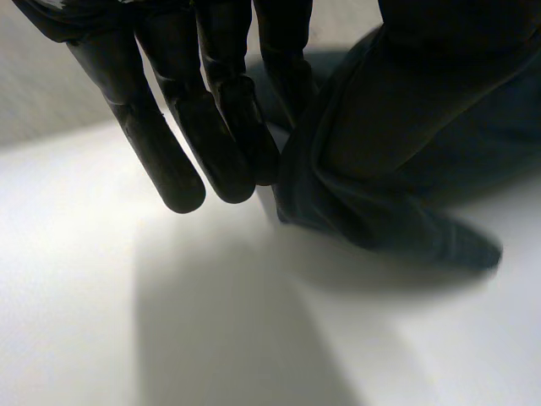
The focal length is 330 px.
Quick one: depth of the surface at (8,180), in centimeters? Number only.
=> 43.2
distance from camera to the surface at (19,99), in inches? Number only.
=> 21.2
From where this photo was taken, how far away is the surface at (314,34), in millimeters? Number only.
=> 652
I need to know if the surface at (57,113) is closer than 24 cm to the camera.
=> No
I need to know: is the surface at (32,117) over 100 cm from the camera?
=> No
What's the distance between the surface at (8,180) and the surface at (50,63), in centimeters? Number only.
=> 22.2
